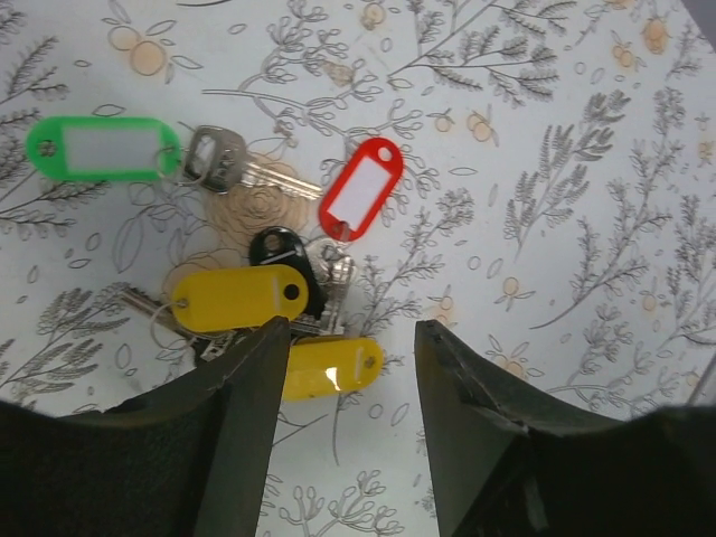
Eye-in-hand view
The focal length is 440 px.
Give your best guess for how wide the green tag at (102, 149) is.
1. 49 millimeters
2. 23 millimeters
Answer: 2.
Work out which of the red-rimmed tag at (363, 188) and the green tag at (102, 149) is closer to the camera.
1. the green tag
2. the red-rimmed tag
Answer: 1.
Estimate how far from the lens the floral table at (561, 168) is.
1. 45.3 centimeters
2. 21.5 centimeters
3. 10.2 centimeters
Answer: 2.
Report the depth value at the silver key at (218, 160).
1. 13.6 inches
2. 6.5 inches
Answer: 2.
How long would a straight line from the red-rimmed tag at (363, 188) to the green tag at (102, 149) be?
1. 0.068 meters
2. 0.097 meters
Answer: 2.
